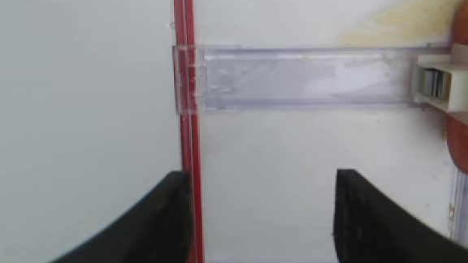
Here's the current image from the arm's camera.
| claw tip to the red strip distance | 12.3 centimetres |
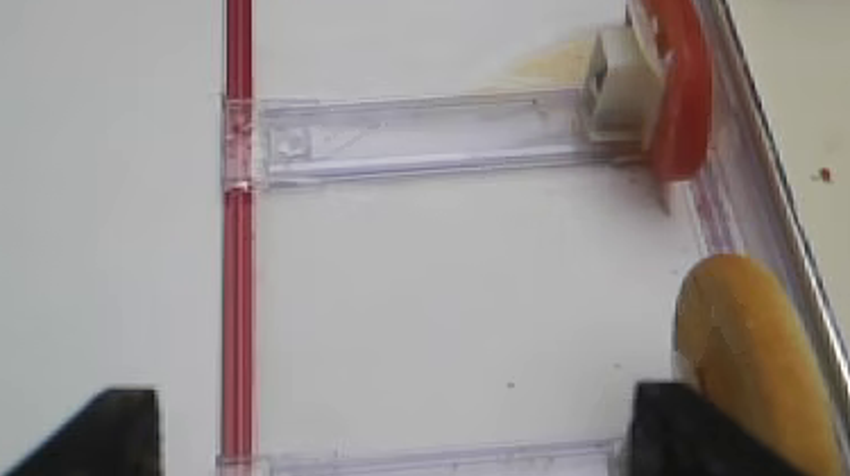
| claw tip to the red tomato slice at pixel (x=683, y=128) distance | 25.9 centimetres |
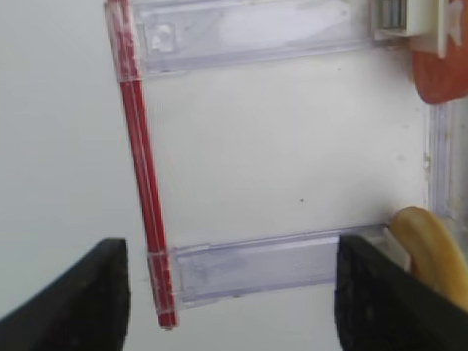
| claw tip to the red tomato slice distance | 15.0 centimetres |
